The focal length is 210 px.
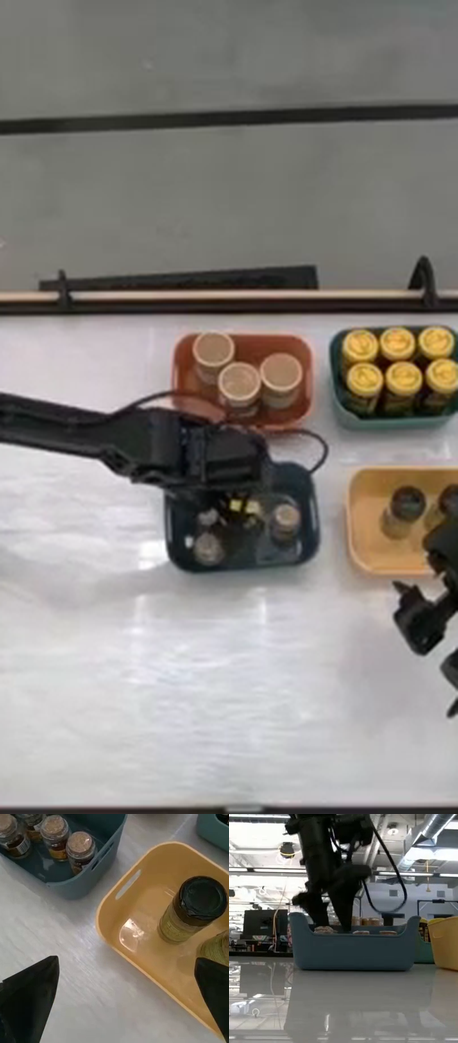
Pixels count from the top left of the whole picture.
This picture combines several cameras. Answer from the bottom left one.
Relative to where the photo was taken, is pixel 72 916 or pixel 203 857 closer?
pixel 203 857

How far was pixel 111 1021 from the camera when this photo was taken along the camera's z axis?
10.10 inches

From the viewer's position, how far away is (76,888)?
0.25 m

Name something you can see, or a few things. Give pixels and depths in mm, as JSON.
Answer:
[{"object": "yellow bin", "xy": [113, 922], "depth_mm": 264}]

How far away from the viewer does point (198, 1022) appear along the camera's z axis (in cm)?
25.7

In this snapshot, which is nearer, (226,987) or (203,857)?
(226,987)

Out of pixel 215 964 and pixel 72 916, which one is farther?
pixel 72 916

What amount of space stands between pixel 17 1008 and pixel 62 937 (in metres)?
0.22

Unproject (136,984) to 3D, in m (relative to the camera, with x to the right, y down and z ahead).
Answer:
(0.028, 0.072, 0.269)

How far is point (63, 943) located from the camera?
283 millimetres

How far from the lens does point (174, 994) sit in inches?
10.14

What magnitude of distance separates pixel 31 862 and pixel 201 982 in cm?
30.5

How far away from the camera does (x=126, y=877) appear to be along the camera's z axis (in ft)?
0.75

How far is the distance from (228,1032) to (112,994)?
194 millimetres

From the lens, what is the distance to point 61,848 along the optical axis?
29.1 cm

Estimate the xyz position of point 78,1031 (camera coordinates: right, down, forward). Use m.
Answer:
(-0.045, 0.128, 0.253)

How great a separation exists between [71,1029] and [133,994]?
0.09 m

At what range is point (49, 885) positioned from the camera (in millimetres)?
229
